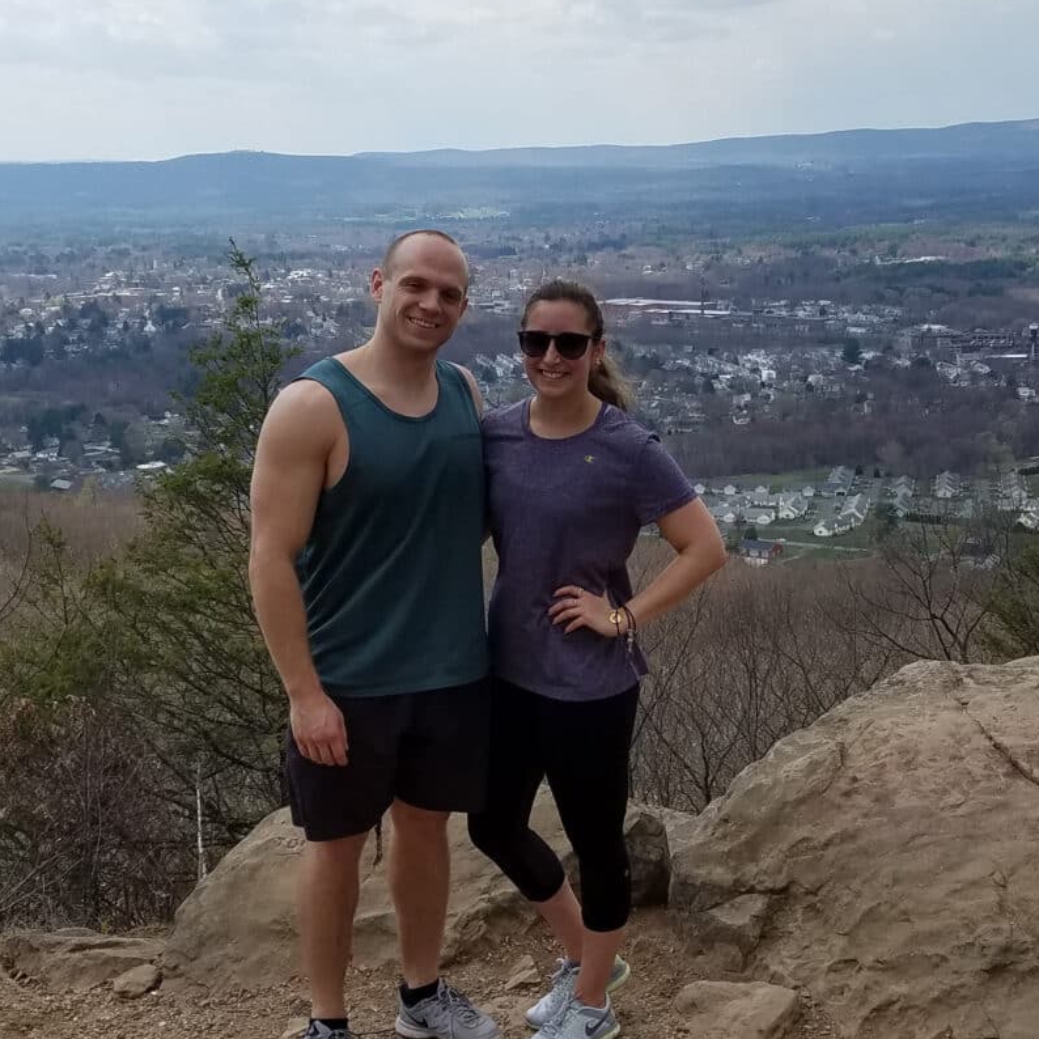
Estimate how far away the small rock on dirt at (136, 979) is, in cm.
456.2
